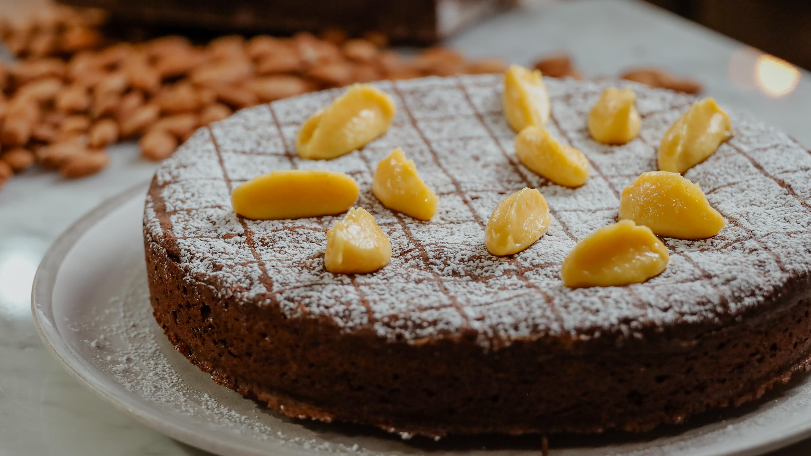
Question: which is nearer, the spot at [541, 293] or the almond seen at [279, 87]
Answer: the spot at [541, 293]

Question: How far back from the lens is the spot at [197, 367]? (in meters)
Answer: 0.256m

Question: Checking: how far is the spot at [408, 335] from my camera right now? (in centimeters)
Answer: 22.8cm

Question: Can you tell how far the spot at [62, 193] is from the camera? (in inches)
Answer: 13.9in

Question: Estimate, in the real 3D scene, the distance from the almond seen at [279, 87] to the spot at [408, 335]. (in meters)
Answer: 0.178m

